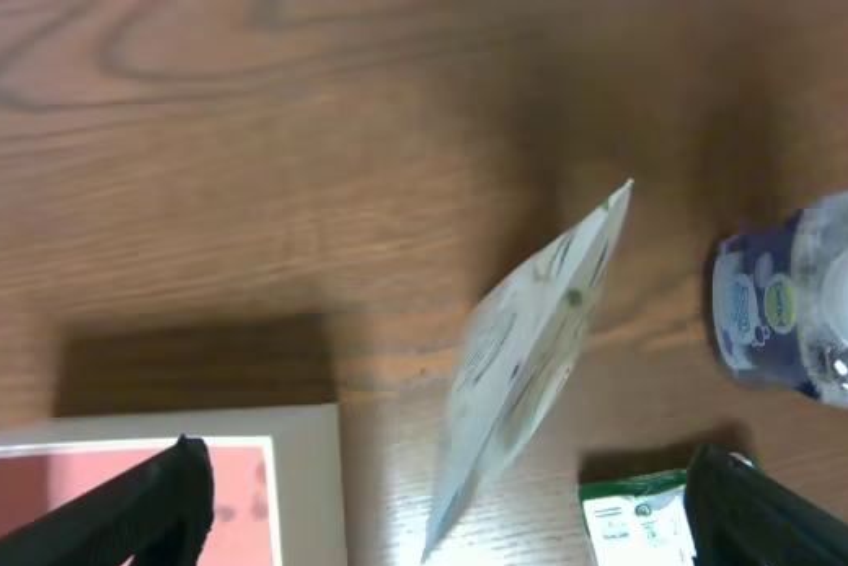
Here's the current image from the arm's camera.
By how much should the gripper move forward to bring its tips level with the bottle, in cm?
The gripper's remaining advance to be level with the bottle is 8.7 cm.
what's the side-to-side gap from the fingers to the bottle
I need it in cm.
The arm's lateral step to align the jaws with the bottle is 12.9 cm to the right.
